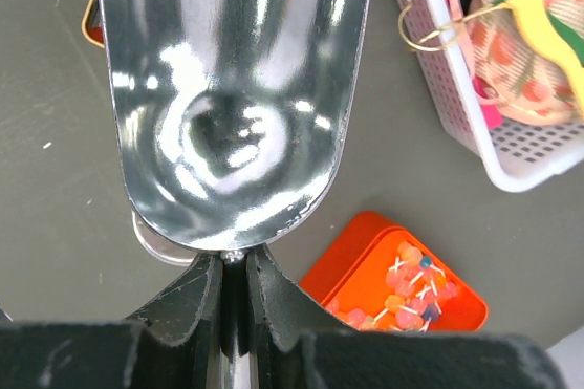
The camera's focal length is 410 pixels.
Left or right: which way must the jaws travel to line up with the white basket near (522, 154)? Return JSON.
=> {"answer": "right"}
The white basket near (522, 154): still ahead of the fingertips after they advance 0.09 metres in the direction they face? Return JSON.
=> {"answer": true}
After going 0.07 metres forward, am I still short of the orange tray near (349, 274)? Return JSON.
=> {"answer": true}
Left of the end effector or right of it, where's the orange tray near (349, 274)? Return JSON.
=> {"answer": "right"}
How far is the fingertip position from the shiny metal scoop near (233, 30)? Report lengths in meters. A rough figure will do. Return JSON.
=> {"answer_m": 0.07}
